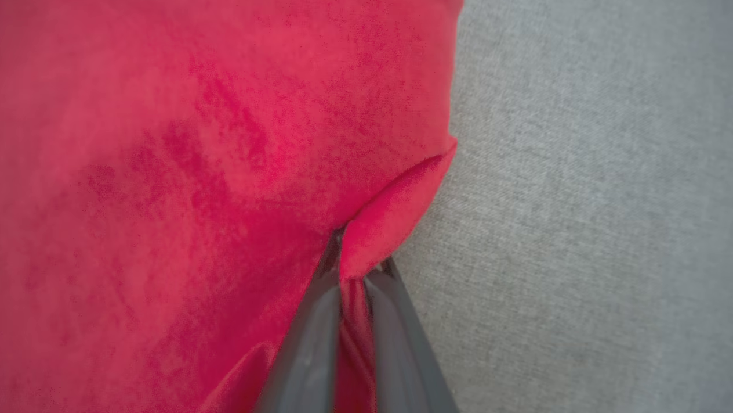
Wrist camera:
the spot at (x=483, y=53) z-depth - 12.1 cm
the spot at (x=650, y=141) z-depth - 11.2 cm
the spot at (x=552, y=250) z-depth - 10.6 cm
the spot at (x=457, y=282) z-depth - 10.7 cm
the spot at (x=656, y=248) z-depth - 10.5 cm
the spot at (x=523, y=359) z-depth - 10.2 cm
